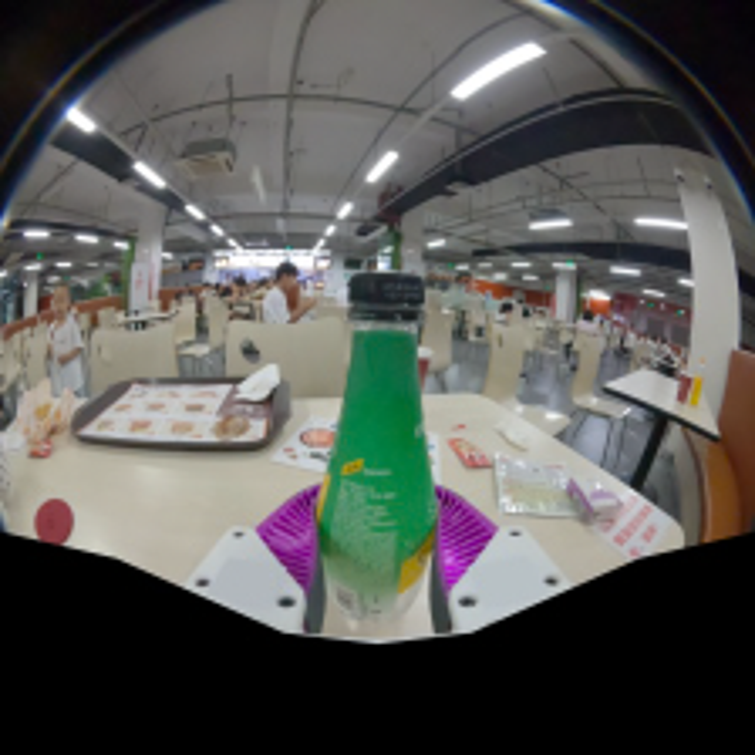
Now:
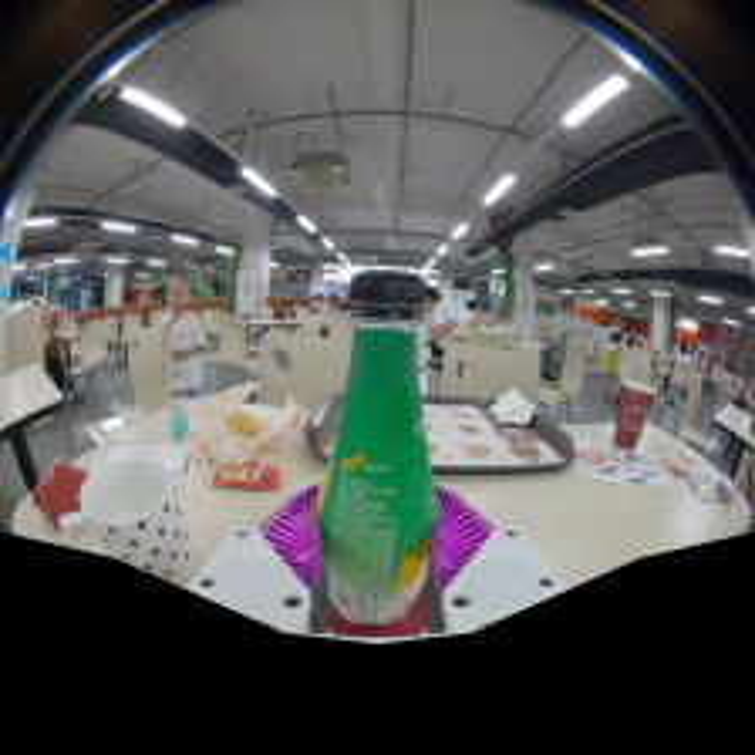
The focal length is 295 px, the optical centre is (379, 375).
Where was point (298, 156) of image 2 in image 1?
[187, 146]
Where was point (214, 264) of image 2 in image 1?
[113, 260]
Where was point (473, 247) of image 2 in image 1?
[362, 226]
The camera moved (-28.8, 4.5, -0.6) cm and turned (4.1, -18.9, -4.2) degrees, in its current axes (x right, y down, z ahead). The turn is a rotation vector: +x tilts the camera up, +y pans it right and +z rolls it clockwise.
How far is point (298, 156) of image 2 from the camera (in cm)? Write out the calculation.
In image 1: (187, 146)
Lens distortion: too large to triangulate
Estimated depth ≈ 328.8 cm
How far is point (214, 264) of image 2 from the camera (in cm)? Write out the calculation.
In image 1: (113, 260)
Lens distortion: too large to triangulate
Estimated depth ≈ 637.3 cm
